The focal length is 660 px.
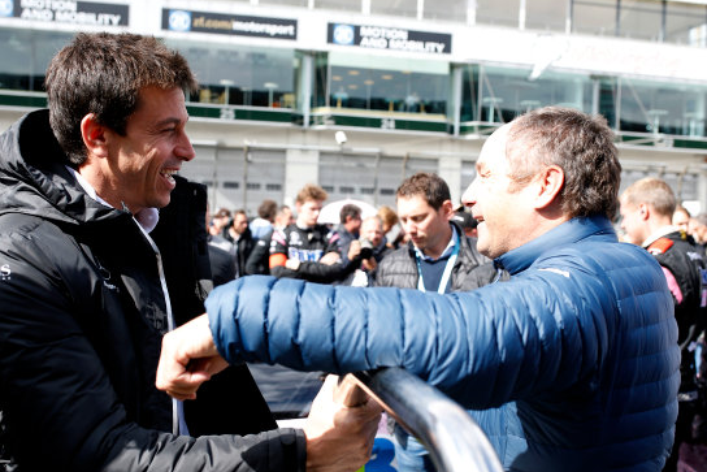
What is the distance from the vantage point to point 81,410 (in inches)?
53.0

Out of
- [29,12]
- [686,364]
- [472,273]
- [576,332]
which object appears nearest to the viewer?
[576,332]

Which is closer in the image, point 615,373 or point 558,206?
point 615,373

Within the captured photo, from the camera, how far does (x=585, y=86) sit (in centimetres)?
3005

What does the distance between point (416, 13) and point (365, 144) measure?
250 inches

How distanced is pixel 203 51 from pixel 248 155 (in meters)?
4.63

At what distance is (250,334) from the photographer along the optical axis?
1078mm

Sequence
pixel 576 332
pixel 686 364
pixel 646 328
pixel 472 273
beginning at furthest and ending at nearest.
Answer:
1. pixel 686 364
2. pixel 472 273
3. pixel 646 328
4. pixel 576 332

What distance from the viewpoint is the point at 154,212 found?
82.2 inches

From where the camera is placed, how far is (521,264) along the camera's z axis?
5.30ft

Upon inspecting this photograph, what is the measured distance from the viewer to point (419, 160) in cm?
2896

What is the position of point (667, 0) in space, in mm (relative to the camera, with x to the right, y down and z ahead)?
(14842, -11126, 31093)

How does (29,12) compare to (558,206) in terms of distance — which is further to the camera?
(29,12)

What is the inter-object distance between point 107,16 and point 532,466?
1112 inches

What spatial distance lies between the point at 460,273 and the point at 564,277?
286cm

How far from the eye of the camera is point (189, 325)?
1.18 meters

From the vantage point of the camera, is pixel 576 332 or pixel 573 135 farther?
pixel 573 135

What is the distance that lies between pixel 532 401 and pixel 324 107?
27.4 meters

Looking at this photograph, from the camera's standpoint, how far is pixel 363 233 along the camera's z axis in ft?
26.7

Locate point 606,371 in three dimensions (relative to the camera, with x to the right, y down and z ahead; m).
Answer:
(0.51, 0.27, 1.33)

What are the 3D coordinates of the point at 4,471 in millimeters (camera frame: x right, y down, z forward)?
(-790, 532, 1477)

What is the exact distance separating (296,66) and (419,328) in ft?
92.7

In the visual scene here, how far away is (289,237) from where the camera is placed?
24.8 feet
